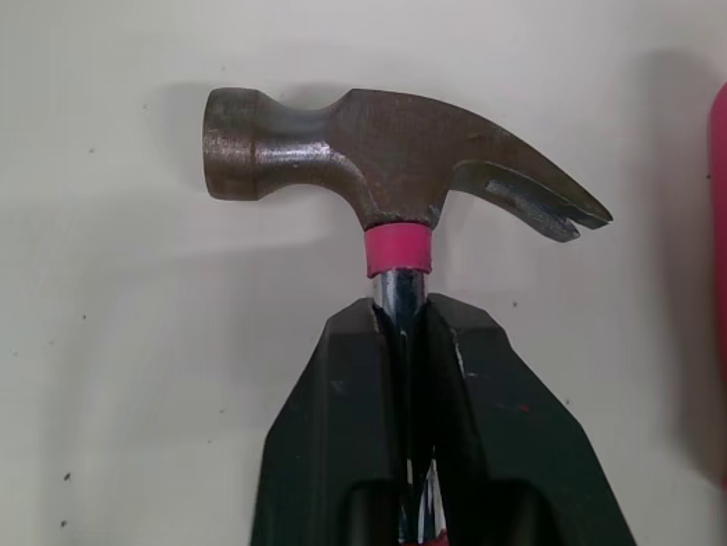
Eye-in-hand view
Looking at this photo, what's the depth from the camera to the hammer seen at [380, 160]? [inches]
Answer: 3.9 inches
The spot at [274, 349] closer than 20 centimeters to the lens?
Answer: yes
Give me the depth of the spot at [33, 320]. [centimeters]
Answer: 9.5 centimeters
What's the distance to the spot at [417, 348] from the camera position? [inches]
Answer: 3.8 inches
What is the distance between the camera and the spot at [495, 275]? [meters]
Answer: 0.104 meters
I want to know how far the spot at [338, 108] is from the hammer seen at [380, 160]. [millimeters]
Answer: 13 millimeters
